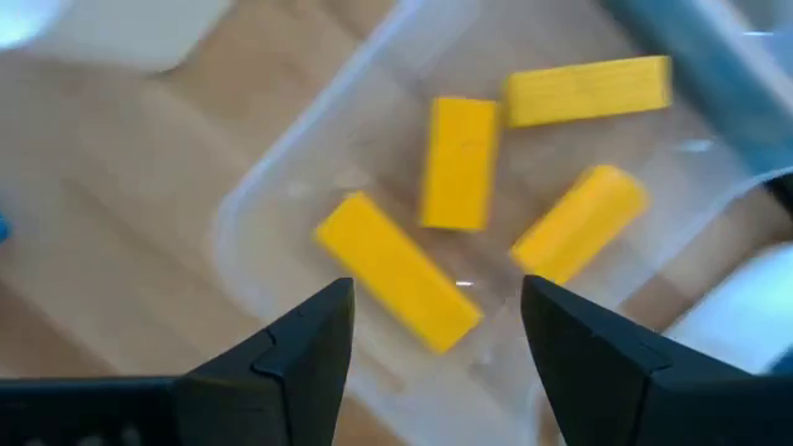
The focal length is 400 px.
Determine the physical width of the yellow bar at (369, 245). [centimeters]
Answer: About 3.2cm.
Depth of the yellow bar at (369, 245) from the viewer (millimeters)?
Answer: About 194mm.
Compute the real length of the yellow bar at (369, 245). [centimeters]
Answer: About 8.9cm.
